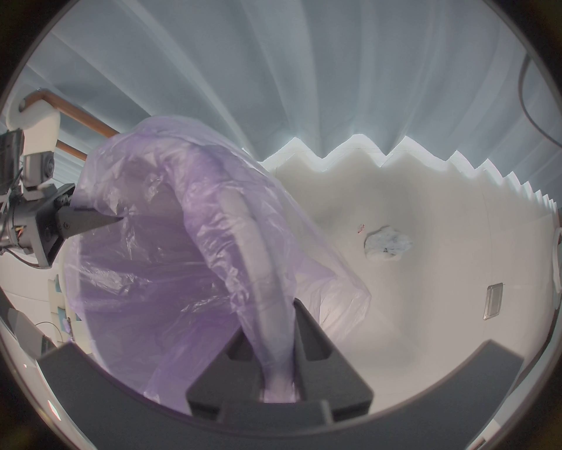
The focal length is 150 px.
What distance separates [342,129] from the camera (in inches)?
15.58

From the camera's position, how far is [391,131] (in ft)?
1.066

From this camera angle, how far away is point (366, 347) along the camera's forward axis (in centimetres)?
32.9

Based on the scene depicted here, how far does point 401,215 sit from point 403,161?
20.2 cm

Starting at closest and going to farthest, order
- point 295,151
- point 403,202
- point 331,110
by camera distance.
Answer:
point 331,110, point 403,202, point 295,151

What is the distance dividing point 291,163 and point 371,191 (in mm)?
286

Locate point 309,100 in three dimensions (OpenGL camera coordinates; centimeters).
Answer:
(6.5, 28.0, -27.9)

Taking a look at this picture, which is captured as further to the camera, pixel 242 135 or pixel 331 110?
pixel 242 135

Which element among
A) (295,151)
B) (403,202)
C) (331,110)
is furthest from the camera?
(295,151)

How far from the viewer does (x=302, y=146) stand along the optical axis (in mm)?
511

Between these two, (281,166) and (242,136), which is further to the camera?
(281,166)

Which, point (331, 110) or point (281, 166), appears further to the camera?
point (281, 166)

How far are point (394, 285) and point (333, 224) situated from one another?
0.252 metres

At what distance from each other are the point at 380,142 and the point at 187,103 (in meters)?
0.565

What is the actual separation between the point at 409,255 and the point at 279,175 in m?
0.487

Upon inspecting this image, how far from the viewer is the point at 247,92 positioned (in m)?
0.295

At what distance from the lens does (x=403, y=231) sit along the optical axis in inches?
14.55

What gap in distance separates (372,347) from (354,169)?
0.555m

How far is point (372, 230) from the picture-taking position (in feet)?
1.303

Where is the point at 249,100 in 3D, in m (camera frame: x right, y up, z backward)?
(-0.080, 0.322, -0.320)

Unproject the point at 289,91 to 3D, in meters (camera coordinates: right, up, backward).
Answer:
(0.023, 0.322, -0.291)

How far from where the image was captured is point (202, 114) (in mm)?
309

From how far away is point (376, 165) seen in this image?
0.435 meters
